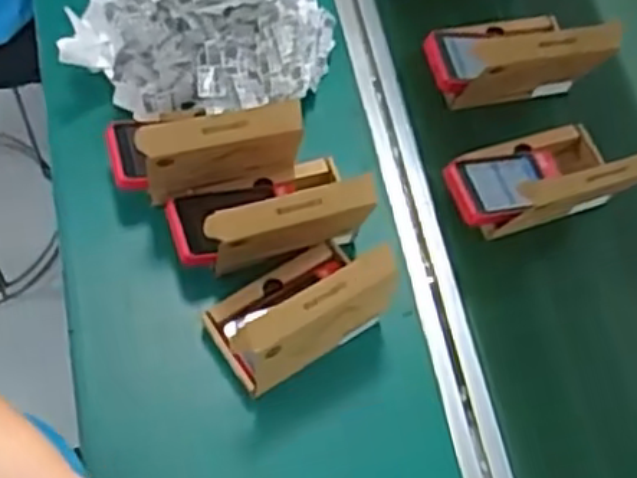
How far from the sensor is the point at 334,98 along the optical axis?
0.863 meters

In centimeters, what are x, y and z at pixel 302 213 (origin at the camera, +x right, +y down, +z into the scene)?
(-1.2, -1.9, 68.3)

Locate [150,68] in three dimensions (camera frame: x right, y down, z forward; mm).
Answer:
(-154, -155, 809)

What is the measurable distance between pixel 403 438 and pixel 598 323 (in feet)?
1.091

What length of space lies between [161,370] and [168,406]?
0.033m

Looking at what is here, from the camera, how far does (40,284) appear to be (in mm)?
1518

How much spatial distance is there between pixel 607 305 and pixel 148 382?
50.9cm

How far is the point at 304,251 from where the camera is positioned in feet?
2.490

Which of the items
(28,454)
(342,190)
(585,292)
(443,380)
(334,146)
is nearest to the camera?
(28,454)

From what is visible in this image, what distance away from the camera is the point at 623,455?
3.080ft

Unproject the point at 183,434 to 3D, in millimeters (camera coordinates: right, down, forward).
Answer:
(-110, 159, 702)

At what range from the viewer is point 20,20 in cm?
108.6

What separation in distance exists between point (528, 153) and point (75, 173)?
429 millimetres

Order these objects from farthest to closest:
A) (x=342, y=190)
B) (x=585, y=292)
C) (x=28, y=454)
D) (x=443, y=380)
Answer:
(x=585, y=292) > (x=443, y=380) > (x=342, y=190) > (x=28, y=454)

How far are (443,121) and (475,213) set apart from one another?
15.3cm

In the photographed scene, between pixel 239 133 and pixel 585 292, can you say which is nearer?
pixel 239 133

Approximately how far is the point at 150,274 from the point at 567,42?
428 mm

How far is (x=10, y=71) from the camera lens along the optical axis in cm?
115.7

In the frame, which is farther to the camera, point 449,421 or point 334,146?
point 334,146

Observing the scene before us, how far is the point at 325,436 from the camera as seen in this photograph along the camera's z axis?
719 millimetres

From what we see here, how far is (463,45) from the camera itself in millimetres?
847

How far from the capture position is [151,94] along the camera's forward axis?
32.16 inches

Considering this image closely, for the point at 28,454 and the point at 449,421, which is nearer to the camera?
the point at 28,454
